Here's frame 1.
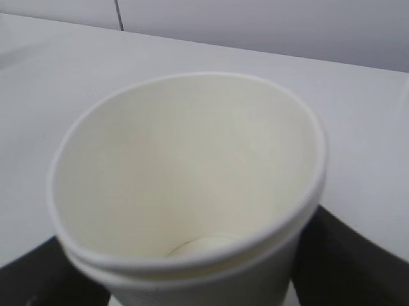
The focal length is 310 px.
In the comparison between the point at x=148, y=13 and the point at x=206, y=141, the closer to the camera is the point at x=206, y=141.
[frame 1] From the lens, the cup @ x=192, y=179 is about 5.3 in away.
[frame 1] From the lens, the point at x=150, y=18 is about 18.2 in away.
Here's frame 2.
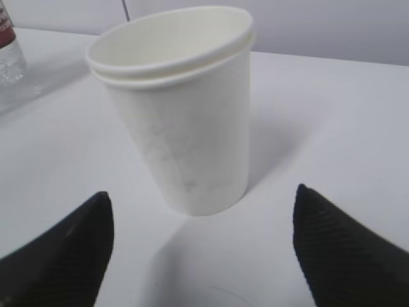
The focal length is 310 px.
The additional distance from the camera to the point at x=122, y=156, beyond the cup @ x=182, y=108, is 4.2 in.
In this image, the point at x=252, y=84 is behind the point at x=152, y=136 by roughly 5.7 in.
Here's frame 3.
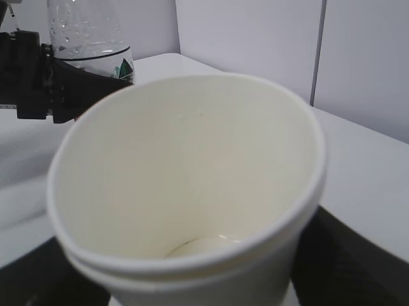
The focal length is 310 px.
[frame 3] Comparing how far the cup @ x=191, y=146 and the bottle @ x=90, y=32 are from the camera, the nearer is the cup.
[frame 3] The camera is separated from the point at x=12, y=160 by 16.0 in.
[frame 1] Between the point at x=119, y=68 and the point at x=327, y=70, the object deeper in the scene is the point at x=119, y=68.
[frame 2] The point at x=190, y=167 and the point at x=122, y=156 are 3.8 in apart.
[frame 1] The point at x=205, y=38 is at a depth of 16.9 in.
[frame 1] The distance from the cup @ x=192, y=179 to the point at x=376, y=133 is 5.7 in.
